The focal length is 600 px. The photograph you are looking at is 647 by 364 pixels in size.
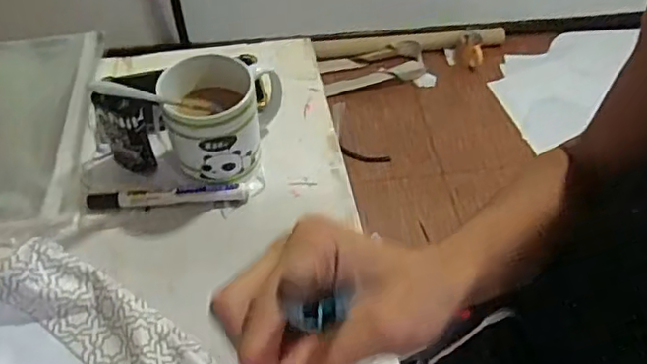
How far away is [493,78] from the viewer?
193.5 centimetres

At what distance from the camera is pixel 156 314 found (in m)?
0.47

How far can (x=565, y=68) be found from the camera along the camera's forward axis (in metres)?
1.94

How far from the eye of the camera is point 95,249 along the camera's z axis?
509 millimetres

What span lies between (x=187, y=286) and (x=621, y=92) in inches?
14.06

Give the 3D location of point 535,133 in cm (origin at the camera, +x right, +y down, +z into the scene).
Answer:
(63.4, -14.6, 179.8)

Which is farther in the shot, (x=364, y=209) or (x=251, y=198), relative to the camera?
(x=364, y=209)

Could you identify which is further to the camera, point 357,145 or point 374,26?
point 374,26

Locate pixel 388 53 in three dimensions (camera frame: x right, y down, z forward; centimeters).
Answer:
(21.4, -42.0, 196.6)

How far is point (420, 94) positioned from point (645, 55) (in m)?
1.54

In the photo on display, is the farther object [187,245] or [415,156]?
[415,156]

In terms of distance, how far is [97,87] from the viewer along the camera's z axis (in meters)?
0.45

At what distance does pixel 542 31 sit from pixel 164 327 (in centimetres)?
195.2

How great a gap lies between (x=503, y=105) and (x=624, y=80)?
1546mm

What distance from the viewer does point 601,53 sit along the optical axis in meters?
1.96

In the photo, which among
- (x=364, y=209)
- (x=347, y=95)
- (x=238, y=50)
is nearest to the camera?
(x=238, y=50)

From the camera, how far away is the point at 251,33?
2.08 meters

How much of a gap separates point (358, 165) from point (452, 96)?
0.41 metres

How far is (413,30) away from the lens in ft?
6.67

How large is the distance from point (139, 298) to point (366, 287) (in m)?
0.29

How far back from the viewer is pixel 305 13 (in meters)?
2.06

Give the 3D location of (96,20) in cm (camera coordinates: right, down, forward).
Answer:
(-72.3, -51.6, 191.7)

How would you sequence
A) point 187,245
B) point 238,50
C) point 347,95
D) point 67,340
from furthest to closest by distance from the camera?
point 347,95 > point 238,50 > point 187,245 > point 67,340
